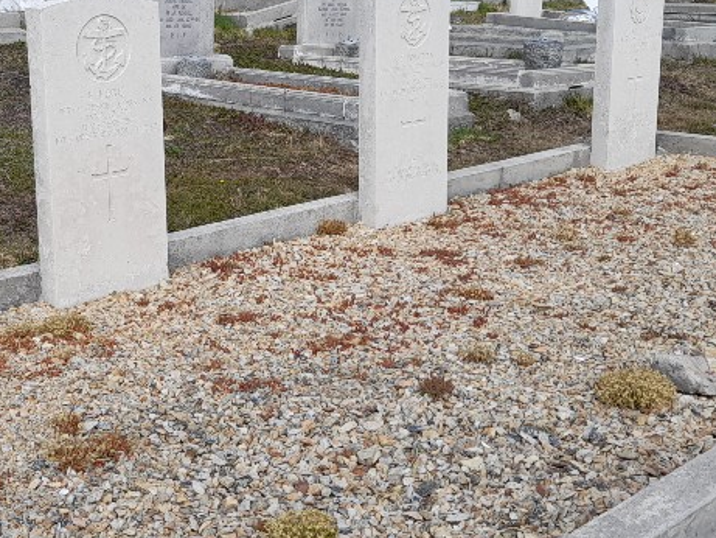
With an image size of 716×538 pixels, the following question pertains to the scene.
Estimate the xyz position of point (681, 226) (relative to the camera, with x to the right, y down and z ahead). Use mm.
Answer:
(2079, -297, 7137)

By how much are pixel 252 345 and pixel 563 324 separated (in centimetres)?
153

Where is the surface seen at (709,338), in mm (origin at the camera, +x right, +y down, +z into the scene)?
(1606, 306, 5151)

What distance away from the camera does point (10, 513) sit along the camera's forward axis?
3.35m

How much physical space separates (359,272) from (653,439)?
2268 millimetres

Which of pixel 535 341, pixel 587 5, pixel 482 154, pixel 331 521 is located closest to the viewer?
pixel 331 521

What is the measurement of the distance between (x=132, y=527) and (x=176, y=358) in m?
1.45

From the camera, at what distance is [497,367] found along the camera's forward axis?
15.4 ft

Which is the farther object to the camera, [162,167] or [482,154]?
[482,154]

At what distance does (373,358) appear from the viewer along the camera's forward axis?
473 cm

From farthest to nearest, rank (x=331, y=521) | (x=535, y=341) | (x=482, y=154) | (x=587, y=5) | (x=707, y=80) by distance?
(x=587, y=5) > (x=707, y=80) > (x=482, y=154) > (x=535, y=341) > (x=331, y=521)

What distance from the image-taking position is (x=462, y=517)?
3512 millimetres

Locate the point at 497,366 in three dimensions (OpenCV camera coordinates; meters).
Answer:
(0.59, 0.42, 4.71)

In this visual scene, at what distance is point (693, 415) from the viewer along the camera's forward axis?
4333mm

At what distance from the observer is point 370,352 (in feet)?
15.8

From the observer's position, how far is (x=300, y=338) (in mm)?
4975

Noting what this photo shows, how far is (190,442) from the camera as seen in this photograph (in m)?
3.90

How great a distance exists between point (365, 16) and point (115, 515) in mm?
4182

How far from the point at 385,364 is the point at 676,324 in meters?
1.55

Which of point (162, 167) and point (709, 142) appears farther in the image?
point (709, 142)

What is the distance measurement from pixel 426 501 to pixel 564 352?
155cm

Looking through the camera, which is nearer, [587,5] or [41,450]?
[41,450]

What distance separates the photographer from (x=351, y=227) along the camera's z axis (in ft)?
22.8
